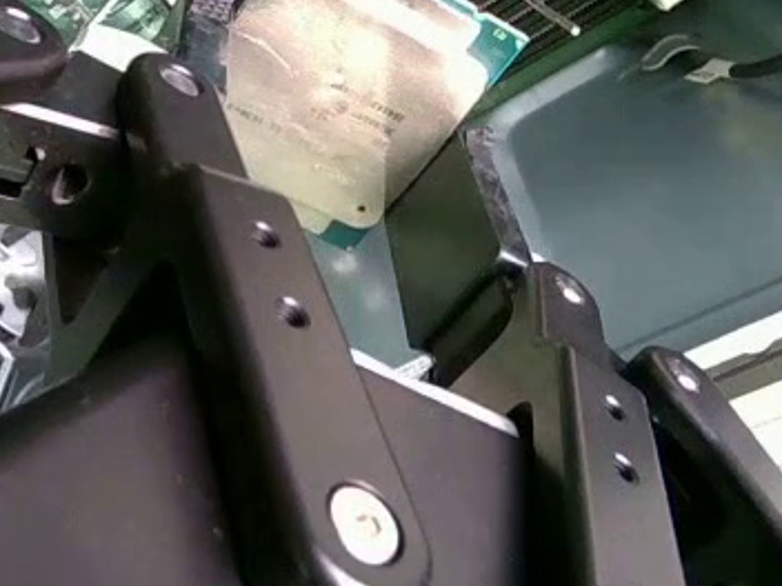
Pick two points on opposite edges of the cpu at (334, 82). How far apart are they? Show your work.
Real size: about 4.2 cm
Endpoints: (231, 22), (440, 144)
Size in the image = sqrt((440 - 231)^2 + (144 - 22)^2) = 242 px
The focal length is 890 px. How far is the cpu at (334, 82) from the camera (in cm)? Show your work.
Depth = focal length * real size / size in the image = 890 * 4.2 / 242 = 15.4 cm
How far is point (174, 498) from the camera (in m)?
0.067
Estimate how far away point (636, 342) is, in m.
0.219
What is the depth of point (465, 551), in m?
0.078
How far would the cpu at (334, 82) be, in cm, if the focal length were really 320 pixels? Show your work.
Depth = focal length * real size / size in the image = 320 * 4.2 / 242 = 5.6 cm
